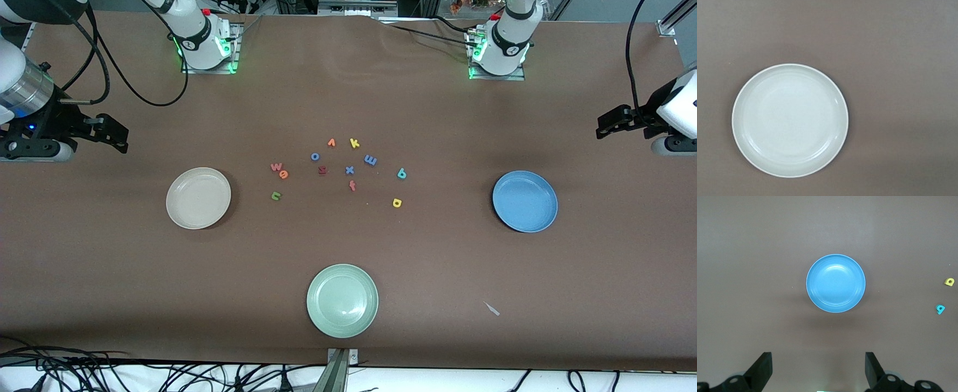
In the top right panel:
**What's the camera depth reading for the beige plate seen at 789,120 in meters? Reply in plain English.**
Seen from the camera, the beige plate seen at 789,120 lies at a depth of 0.579 meters.

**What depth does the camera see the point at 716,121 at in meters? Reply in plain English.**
Along the camera's viewing axis, the point at 716,121 is 0.574 meters out.

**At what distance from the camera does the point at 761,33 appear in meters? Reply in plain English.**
The range from the camera to the point at 761,33 is 0.559 meters.

